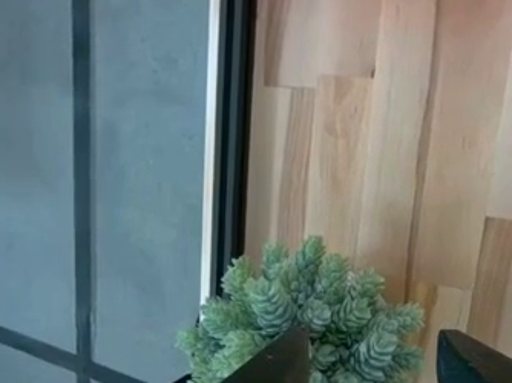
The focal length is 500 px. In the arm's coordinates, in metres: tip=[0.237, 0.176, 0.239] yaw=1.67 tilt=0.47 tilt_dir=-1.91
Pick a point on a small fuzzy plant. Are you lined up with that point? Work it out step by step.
Small fuzzy plant: at (305, 291)
Going straight down, the gripper lands at: (501, 240)
Offset right in the picture ≈ -0.095 m
Offset up in the picture ≈ -0.024 m
Picture right, in the arm's axes = (cos(yaw), sin(yaw)) = (cos(1.67), sin(1.67)) = (-0.099, 0.995)
Picture up, in the arm's axes = (-sin(yaw), cos(yaw)) = (-0.995, -0.099)
Move = offset right × picture right + offset up × picture up = -0.095 × (-0.099, 0.995) + (-0.024) × (-0.995, -0.099) = (0.033, -0.092) m
Target = tip + move = (0.237, 0.176) + (0.033, -0.092) = (0.270, 0.084) m
Length of the move = √(0.033² + (-0.092)²) = 0.098 m
Lined up (within 0.02 m)? 0.098 ≥ 0.02, so no
